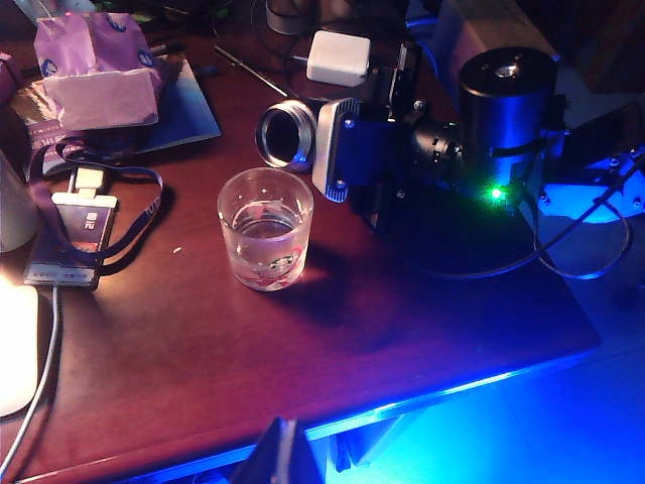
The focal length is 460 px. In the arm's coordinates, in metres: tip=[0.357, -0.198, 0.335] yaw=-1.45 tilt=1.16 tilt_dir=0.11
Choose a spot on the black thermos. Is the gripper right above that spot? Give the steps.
Black thermos: at (286, 135)
Where the gripper would land: below the picture
Offset right in the picture ≈ -0.025 m
Offset up in the picture ≈ 0.260 m
Picture right, in the arm's axes = (cos(yaw), sin(yaw)) = (cos(-1.45), sin(-1.45)) = (0.121, -0.993)
Picture up, in the arm's axes = (-sin(yaw), cos(yaw)) = (0.993, 0.121)
Move = offset right × picture right + offset up × picture up = -0.025 × (0.121, -0.993) + 0.260 × (0.993, 0.121) = (0.255, 0.056) m
Goal = tip + move = (0.357, -0.198) + (0.255, 0.056) = (0.612, -0.142) m
Length of the move = √(0.255² + 0.056²) = 0.261 m
Lined up (within 0.02 m)? 0.261 ≥ 0.02, so no
